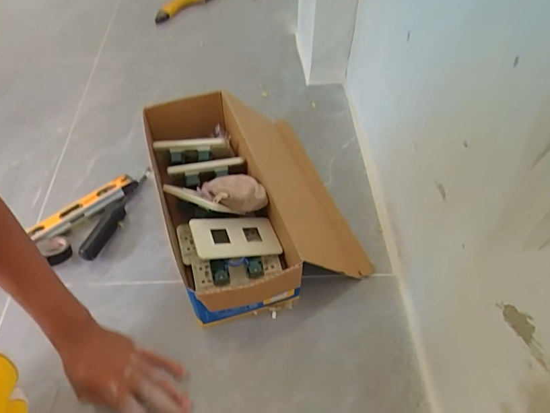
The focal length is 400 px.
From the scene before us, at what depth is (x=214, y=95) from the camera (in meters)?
0.68

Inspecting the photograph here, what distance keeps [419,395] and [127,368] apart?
13.15 inches

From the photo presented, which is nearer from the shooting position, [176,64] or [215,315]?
[215,315]

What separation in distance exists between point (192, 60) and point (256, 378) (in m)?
0.83

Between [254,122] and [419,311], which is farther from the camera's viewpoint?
[254,122]

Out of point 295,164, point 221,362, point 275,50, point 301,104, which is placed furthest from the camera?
point 275,50

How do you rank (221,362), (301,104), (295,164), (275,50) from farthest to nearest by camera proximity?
1. (275,50)
2. (301,104)
3. (295,164)
4. (221,362)

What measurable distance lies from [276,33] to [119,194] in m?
0.68

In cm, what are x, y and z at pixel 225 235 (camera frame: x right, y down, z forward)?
(-6.8, 4.0, 54.2)

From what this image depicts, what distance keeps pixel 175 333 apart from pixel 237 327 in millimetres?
82

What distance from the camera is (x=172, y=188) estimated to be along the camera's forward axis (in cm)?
59.2

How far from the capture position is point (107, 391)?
15.95 inches

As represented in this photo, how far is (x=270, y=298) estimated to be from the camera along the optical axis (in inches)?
19.21

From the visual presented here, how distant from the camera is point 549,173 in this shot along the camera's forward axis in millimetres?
293

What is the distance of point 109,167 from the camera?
71.4cm

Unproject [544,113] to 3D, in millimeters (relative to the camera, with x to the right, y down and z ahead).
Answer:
(185, -63, 304)

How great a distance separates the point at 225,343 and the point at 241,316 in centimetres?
4.1

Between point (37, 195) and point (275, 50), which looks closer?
point (37, 195)

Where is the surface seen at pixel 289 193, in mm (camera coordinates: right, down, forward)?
(23, -20, 667)

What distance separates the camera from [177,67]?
3.573 ft

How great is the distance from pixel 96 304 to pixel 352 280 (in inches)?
13.93

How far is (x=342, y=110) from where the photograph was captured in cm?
79.5

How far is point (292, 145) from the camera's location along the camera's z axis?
701 millimetres
